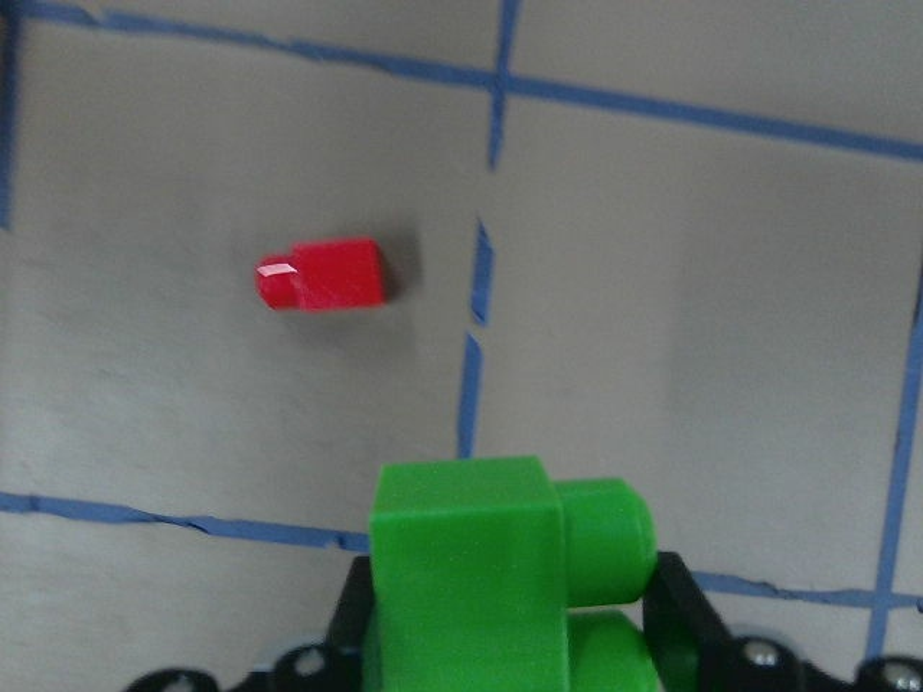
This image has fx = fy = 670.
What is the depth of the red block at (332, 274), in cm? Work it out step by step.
Actual size ≈ 5.8 cm
Opposite edges: (255, 281), (380, 270)
Size in the image = √((380 − 255)² + (281 − 270)²) = 125 px
Depth = focal length × actual size / size in the image = 670 × 5.8 / 125 = 31.1 cm
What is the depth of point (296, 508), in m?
0.346
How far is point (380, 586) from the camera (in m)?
0.134
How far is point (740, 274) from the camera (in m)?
0.350
